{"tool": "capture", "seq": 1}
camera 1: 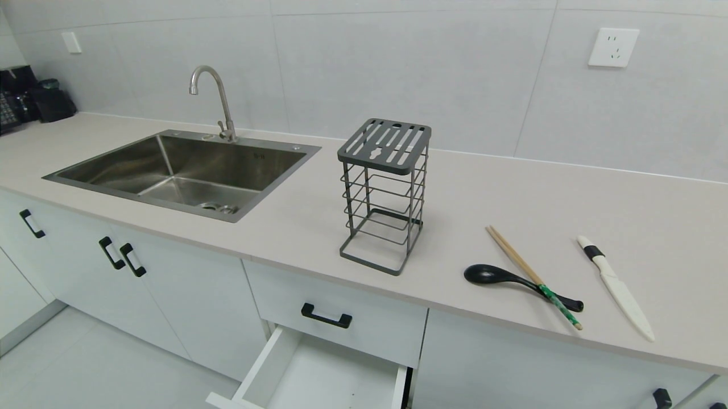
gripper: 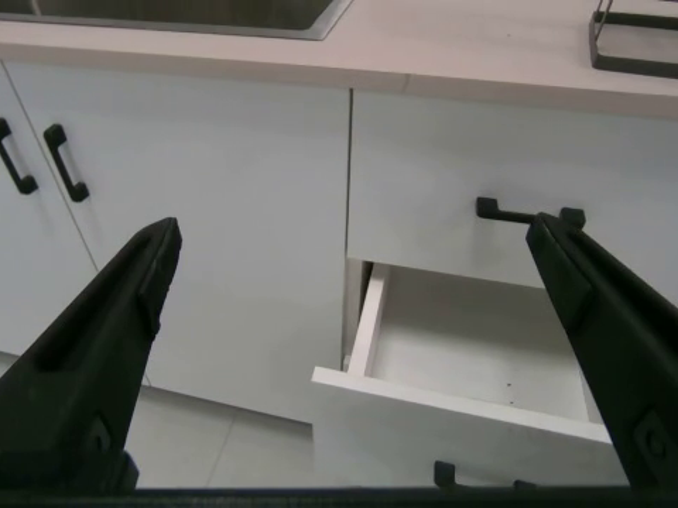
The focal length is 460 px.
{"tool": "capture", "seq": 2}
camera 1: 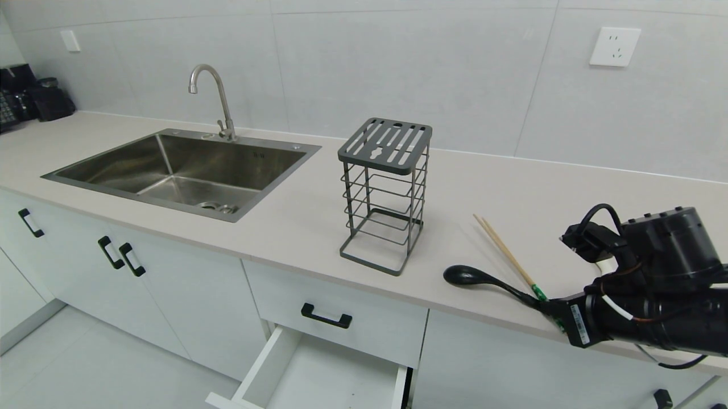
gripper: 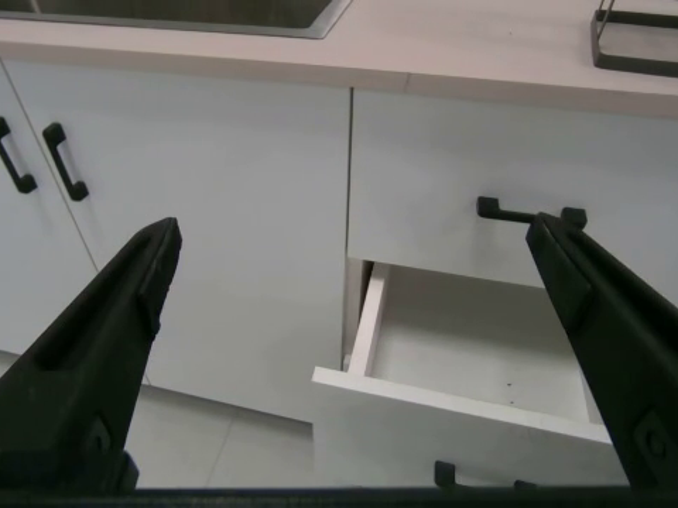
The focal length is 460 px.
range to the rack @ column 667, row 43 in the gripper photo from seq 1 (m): 0.452
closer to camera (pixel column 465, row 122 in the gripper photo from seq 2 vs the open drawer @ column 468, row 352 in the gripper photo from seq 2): pixel column 465, row 122 in the gripper photo from seq 2
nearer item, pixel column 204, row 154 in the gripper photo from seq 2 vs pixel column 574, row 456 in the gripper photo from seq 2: pixel column 574, row 456 in the gripper photo from seq 2
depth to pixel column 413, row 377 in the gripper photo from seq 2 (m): 0.632
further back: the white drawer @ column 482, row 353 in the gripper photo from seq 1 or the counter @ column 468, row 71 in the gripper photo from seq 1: white drawer
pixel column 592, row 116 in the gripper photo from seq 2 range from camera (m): 0.398
